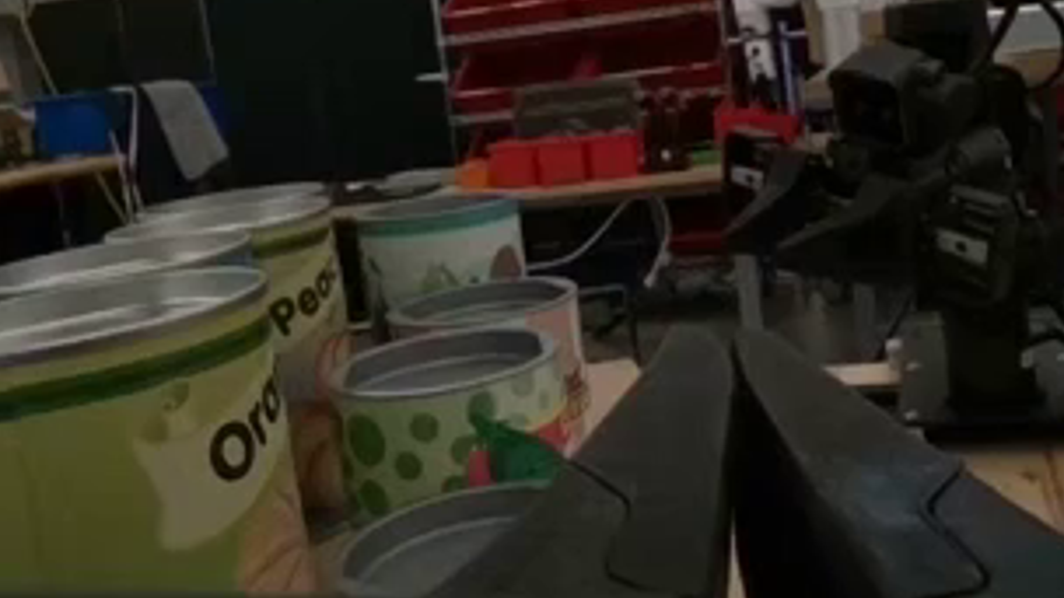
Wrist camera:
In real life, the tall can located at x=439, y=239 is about 5.6 centimetres long.
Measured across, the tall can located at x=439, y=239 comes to 3.3 centimetres.
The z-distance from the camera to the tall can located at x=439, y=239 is 40.7 centimetres.
